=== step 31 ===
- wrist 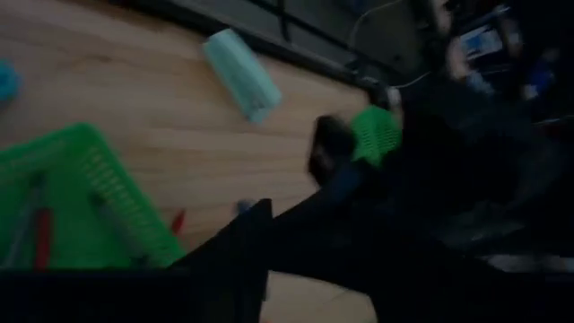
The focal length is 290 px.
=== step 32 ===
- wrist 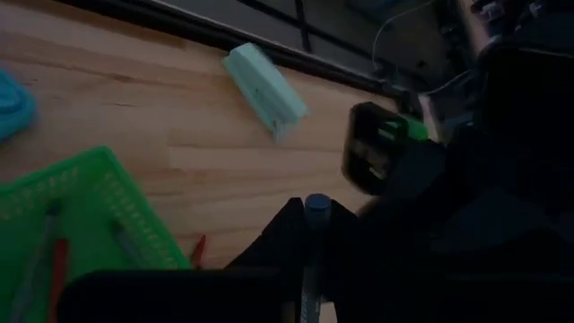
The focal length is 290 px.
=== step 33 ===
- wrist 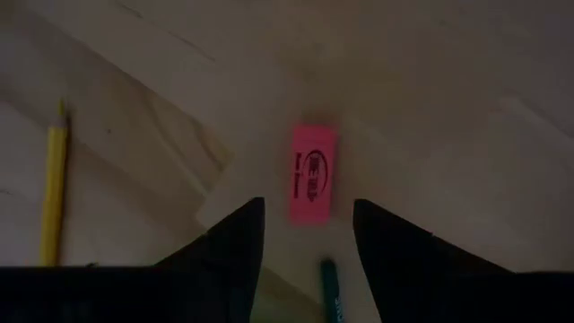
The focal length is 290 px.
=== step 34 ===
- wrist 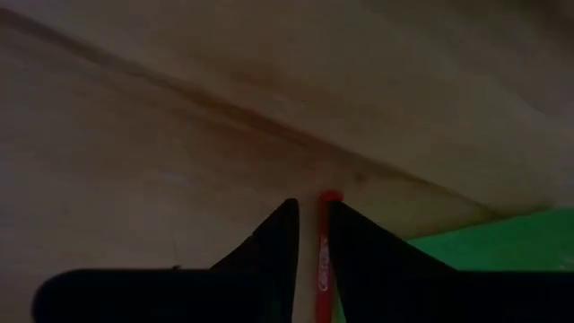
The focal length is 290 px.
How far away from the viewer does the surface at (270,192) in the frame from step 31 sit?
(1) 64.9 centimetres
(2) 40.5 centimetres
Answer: 2
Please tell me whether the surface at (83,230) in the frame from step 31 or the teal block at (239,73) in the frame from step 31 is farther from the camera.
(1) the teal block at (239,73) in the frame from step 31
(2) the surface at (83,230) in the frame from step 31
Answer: 1
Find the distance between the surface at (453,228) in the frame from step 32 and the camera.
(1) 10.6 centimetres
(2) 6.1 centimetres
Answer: 1
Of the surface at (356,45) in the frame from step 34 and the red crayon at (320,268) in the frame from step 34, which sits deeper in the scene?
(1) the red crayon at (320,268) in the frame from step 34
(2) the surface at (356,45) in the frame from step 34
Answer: 1
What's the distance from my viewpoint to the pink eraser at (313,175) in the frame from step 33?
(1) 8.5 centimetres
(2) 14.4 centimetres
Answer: 2
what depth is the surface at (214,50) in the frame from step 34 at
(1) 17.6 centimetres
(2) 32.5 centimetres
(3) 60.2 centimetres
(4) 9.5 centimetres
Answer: 4
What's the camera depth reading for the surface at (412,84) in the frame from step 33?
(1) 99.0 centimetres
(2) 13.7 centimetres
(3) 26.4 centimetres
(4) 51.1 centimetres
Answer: 2
